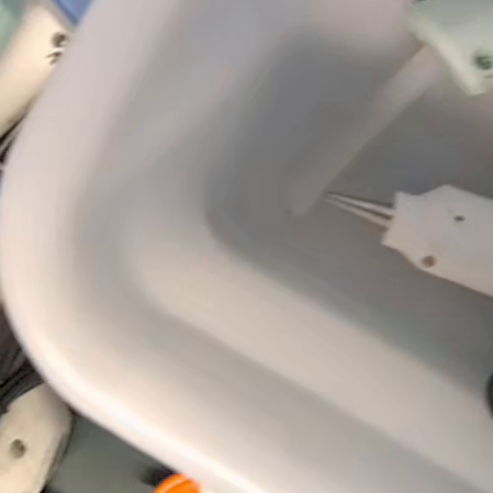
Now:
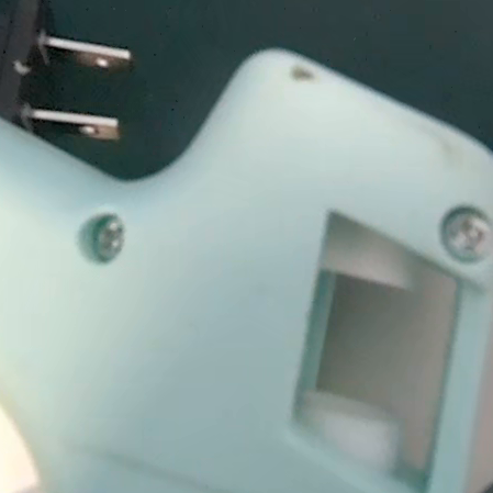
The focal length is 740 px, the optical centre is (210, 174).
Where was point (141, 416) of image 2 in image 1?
out of view
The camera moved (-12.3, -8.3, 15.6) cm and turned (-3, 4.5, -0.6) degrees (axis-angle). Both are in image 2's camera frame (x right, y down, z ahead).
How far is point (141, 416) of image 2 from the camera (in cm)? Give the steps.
Match in image 1: out of view, so can't triangulate
Estimated depth ≈ 7.9 cm
